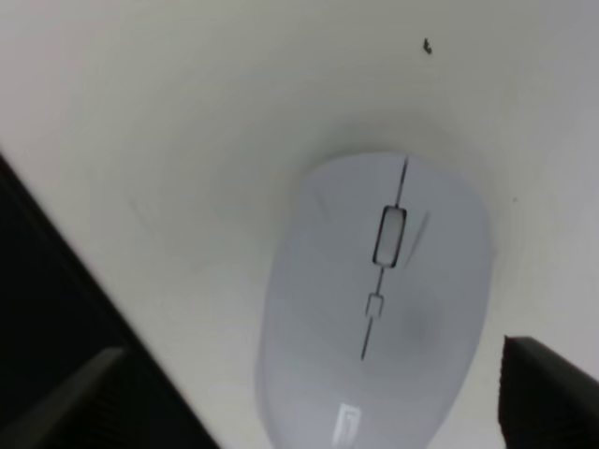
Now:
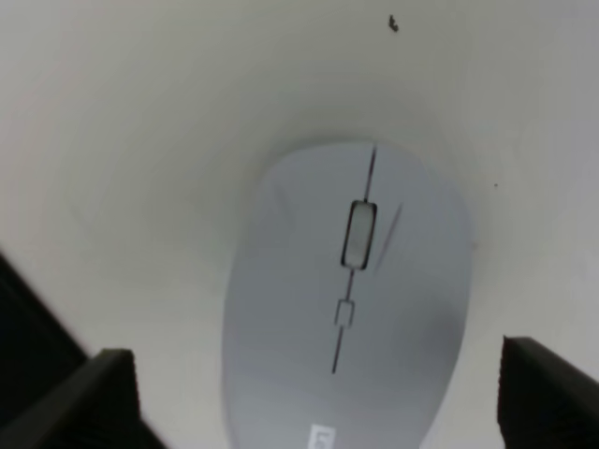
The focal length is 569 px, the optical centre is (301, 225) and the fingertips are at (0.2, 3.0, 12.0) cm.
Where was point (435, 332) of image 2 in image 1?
[454, 329]
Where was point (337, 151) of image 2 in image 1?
[372, 160]
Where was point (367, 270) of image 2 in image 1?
[396, 268]
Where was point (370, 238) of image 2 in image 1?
[399, 239]
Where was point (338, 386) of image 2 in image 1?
[365, 371]
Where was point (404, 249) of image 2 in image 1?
[429, 252]
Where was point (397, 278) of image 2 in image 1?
[421, 278]
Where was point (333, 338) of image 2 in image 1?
[363, 328]
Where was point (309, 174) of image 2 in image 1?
[345, 180]
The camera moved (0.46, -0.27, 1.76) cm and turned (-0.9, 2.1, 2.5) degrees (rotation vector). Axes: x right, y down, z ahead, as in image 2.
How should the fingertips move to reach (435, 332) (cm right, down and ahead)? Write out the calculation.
Same point in image 1: (454, 329)
Lens distortion: small
With the camera's turn undone = (454, 329) rotated by (0.9, -2.1, -2.5) degrees = (436, 313)
Parallax in y = 313 - 332 = -19 px
Pixels from centre = 313 - 225 = 88 px
Depth = (focal length * move down - pixels from centre * move ahead) / parallax = (569 * (-0.27) - 88 * 1.76) / (-19) = (-153.63 - 154.88) / (-19) = -308.51 / (-19) = 16.2 cm
Right of the camera = (x - centre x) * depth / focal length = (435 - 301) * 16.2 / 569 = 3.8 cm
Down from the camera = (y - centre y) * depth / focal length = (332 - 225) * 16.2 / 569 = 3.0 cm
From the fingertips = (right, down, depth) - fingertips = (3.8, 3.0, 16.2) - (0.2, 3.0, 12.0) = (3.6, 0.0, 4.2) cm
Between the fingers? no
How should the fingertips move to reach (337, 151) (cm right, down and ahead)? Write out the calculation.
Same point in image 1: (372, 160)
Lens distortion: small
With the camera's turn undone = (372, 160) rotated by (0.9, -2.1, -2.5) degrees = (348, 149)
Parallax in x = 348 - 337 = 11 px
Pixels from centre = 348 - 301 = 47 px
Depth = (focal length * move right - pixels from centre * move ahead) / parallax = (569 * 0.46 - 47 * 1.76) / 11 = (261.74 - 82.72) / 11 = 179.02 / 11 = 16.3 cm
Right of the camera = (x - centre x) * depth / focal length = (337 - 301) * 16.3 / 569 = 1.0 cm
Down from the camera = (y - centre y) * depth / focal length = (151 - 225) * 16.3 / 569 = -2.1 cm
From the fingertips = (right, down, depth) - fingertips = (1.0, -2.1, 16.3) - (0.2, 3.0, 12.0) = (0.8, -5.1, 4.3) cm
Between the fingers? no
